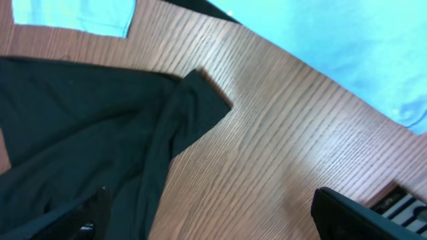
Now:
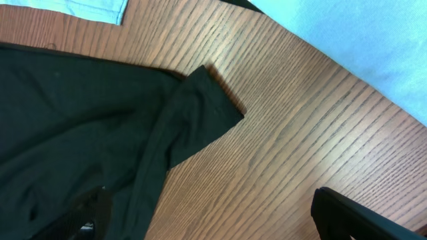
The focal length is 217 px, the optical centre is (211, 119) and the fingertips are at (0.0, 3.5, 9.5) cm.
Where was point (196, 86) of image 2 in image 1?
[190, 86]
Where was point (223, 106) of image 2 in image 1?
[214, 101]
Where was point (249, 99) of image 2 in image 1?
[235, 93]
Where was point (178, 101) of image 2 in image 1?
[176, 99]
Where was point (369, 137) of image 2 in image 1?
[332, 119]
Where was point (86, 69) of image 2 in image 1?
[97, 76]
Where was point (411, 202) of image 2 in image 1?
[370, 169]
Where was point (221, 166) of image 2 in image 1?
[215, 152]
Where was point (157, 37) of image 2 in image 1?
[157, 46]
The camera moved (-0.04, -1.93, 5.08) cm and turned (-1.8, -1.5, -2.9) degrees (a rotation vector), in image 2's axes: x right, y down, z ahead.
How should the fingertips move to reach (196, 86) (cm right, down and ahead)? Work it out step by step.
In image 1: (190, 86)
Lens distortion: small
With the camera's turn undone = (190, 86) rotated by (1.8, 1.5, 2.9) degrees = (197, 78)
Parallax in y = 78 - 86 = -8 px, too small to triangulate
Estimated depth ~ 24.0 cm
Right of the camera = (x - centre x) * depth / focal length = (196 - 211) * 24.0 / 217 = -1.7 cm
Down from the camera = (y - centre y) * depth / focal length = (86 - 119) * 24.0 / 217 = -3.6 cm
Offset = (right, down, depth) - fingertips = (-1.7, -3.6, 24.0) - (0.0, 3.5, 9.5) = (-1.7, -7.1, 14.5) cm
Between the fingers? no
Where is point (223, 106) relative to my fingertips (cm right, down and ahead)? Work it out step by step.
In image 1: (214, 101)
Lens distortion: small
With the camera's turn undone = (214, 101) rotated by (1.8, 1.5, 2.9) degrees = (221, 94)
Parallax in y = 94 - 106 = -12 px
Pixels from centre = 94 - 119 = -25 px
Depth = (focal length * move down - pixels from centre * move ahead) / parallax = (217 * (-1.93) - (-25) * 5.08) / (-12) = (-418.81 - (-127)) / (-12) = -291.81 / (-12) = 24.3 cm
Right of the camera = (x - centre x) * depth / focal length = (223 - 211) * 24.3 / 217 = 1.3 cm
Down from the camera = (y - centre y) * depth / focal length = (106 - 119) * 24.3 / 217 = -1.5 cm
Offset = (right, down, depth) - fingertips = (1.3, -1.5, 24.3) - (0.0, 3.5, 9.5) = (1.3, -5.0, 14.8) cm
Between the fingers? no
